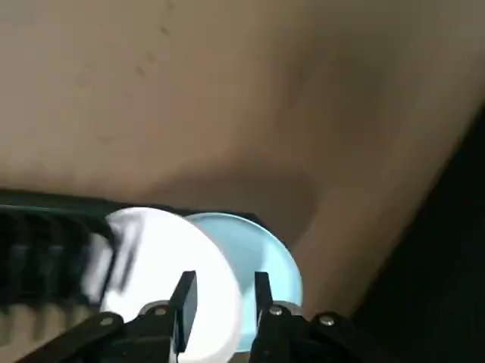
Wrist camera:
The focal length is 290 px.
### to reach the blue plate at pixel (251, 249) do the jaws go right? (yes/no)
yes

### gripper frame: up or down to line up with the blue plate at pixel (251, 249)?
down

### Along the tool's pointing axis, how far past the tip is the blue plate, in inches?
7.4

